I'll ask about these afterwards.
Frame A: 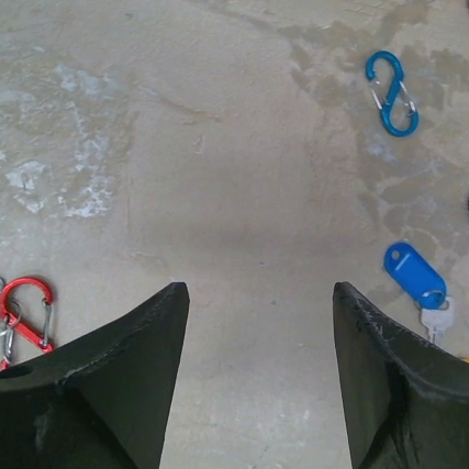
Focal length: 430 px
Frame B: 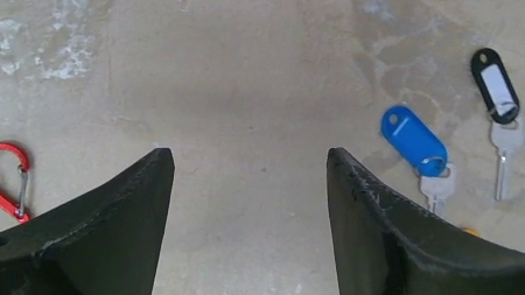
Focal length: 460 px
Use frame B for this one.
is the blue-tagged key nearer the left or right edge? right
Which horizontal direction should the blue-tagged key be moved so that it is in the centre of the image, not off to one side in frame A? left
